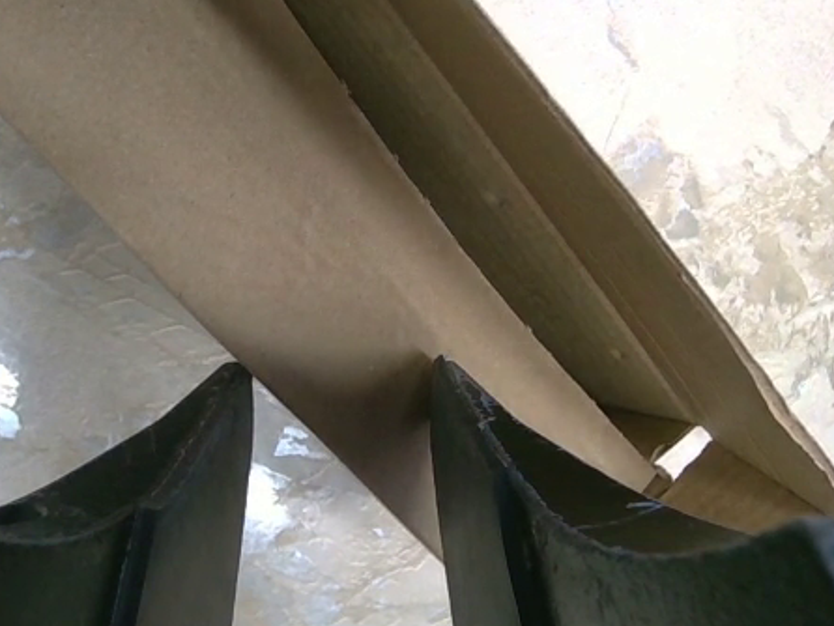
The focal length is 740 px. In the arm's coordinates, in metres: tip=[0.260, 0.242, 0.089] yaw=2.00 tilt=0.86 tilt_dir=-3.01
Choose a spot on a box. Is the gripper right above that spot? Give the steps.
Box: at (204, 15)
Where the gripper would land: (339, 376)
Offset right in the image ≈ -0.028 m
Offset up in the image ≈ 0.067 m
Image right, in the arm's axes = (cos(yaw), sin(yaw)) = (cos(2.00), sin(2.00)) = (-0.416, 0.909)
Image up, in the arm's axes = (-sin(yaw), cos(yaw)) = (-0.909, -0.416)
Move = offset right × image right + offset up × image up = -0.028 × (-0.416, 0.909) + 0.067 × (-0.909, -0.416) = (-0.049, -0.053) m
Goal = tip + move = (0.260, 0.242) + (-0.049, -0.053) = (0.211, 0.189) m
Length of the move = √((-0.049)² + (-0.053)²) = 0.072 m
Lined up (within 0.02 m)? 0.072 ≥ 0.02, so no
